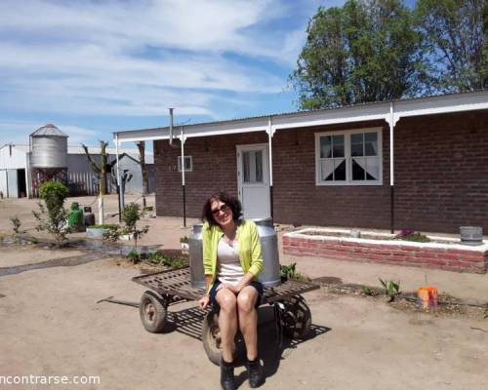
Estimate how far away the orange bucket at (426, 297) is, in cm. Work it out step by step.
Endpoints: (427, 286), (427, 309)
Actual span ≈ 25.5 cm
Span in pixels = 309 - 286 = 23 px
Focal length ≈ 470 px
Distance from the camera = focal length * actual span / span in pixels = 470 * 25.5 / 23 = 521.1 cm
